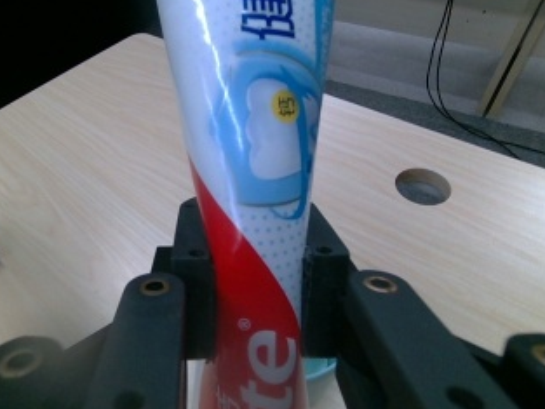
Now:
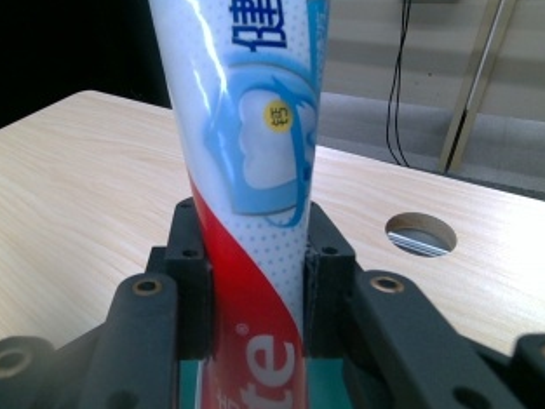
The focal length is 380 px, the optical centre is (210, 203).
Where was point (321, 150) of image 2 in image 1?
[348, 105]
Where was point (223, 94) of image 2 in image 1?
moved
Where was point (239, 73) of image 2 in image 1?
moved
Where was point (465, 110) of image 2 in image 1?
[517, 51]
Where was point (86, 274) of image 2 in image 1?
[159, 202]
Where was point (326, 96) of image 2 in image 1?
[370, 30]
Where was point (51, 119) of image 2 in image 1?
[112, 62]
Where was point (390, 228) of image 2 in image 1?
[400, 180]
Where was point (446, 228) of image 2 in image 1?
[445, 183]
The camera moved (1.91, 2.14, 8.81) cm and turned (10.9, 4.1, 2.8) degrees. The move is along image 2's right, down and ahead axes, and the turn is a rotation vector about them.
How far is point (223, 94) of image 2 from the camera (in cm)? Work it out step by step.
Same point in image 1: it moved, so can't triangulate
Estimated depth ≈ 7.3 cm
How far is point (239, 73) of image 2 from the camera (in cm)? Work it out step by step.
Same point in image 1: it moved, so can't triangulate
Estimated depth ≈ 7.2 cm
